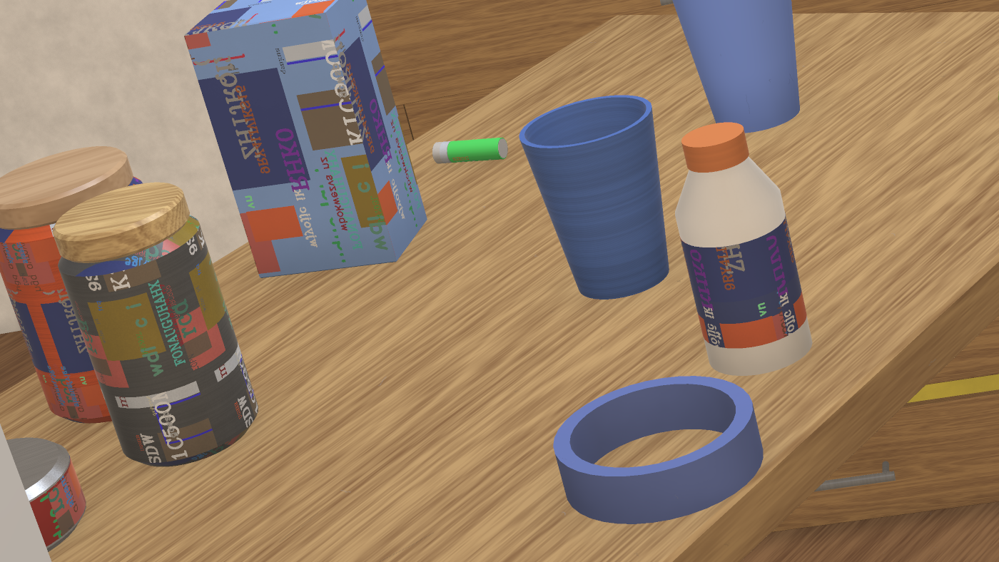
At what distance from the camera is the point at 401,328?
1218mm

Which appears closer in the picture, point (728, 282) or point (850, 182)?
point (728, 282)

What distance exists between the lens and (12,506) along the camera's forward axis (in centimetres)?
78.5

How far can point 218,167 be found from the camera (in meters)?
3.68

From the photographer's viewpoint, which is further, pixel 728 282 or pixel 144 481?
pixel 144 481

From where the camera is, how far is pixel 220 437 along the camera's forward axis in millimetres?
1119

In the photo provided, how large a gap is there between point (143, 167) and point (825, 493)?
1574 millimetres

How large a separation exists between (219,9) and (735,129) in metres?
0.41

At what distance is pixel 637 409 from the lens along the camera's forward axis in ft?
3.35

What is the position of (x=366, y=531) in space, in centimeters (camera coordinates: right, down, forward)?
(-6.1, 11.5, 100.8)

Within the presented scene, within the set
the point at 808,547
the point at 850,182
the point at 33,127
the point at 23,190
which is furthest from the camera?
the point at 33,127

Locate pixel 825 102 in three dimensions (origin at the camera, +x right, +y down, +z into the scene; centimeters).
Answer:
(20.6, -11.3, 138.5)

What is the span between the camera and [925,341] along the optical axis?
41.85 inches

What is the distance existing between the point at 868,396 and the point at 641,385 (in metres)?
0.11

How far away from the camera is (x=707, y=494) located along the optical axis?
94.9cm

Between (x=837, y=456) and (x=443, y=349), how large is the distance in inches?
9.95

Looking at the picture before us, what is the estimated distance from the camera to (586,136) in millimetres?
1206

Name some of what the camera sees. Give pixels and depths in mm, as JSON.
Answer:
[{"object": "bottle", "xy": [739, 257], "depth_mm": 1033}]
